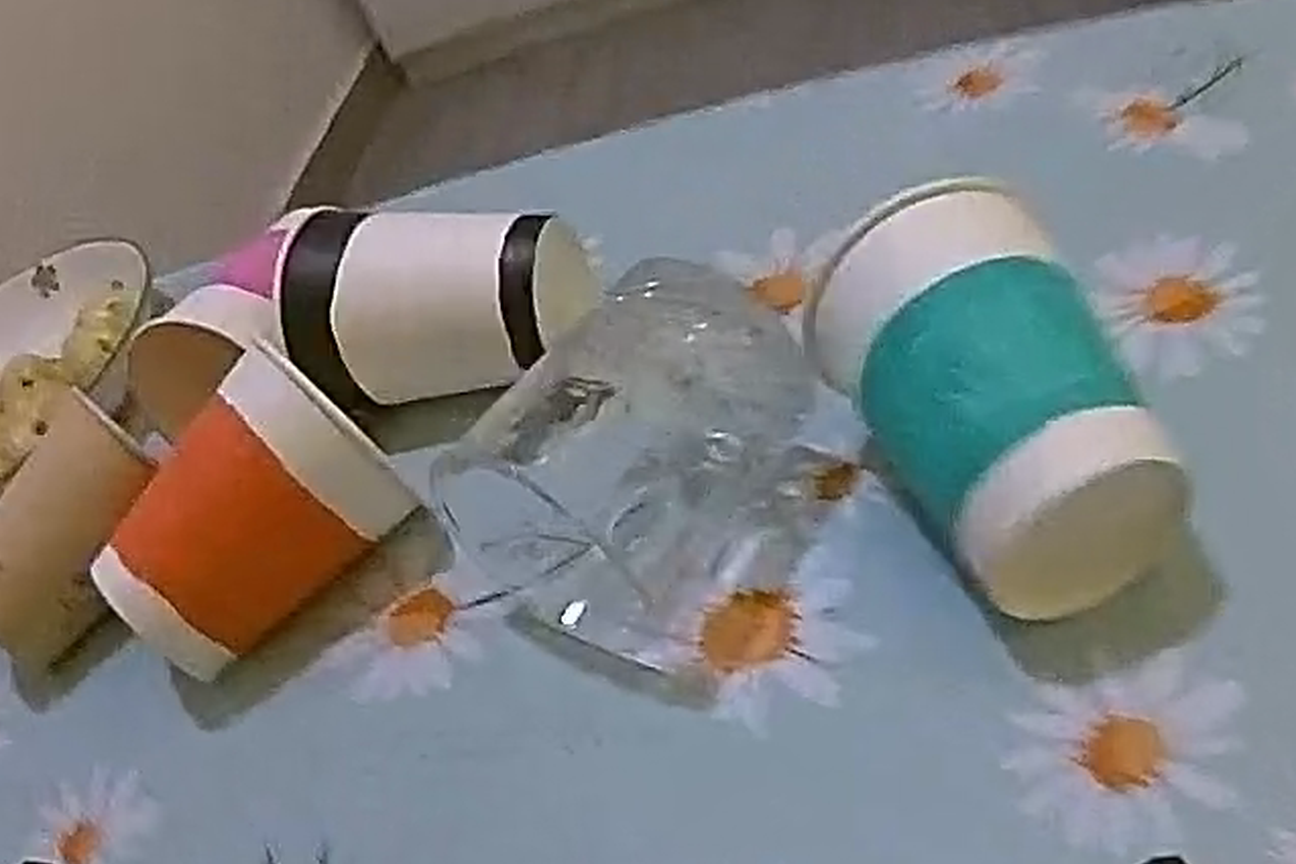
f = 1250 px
<question>For grasp planning: is the width of the orange cup at (273, 492) less than 36 mm? Answer yes or no.</question>
<answer>No.</answer>
<question>in the image, relative to the orange cup at (273, 492), is the teal-sleeved paper cup at (973, 354) left or right?</question>
<answer>right</answer>
<question>In the image, is the orange cup at (273, 492) down or up with respect to the teal-sleeved paper cup at (973, 354)?</question>
<answer>down</answer>
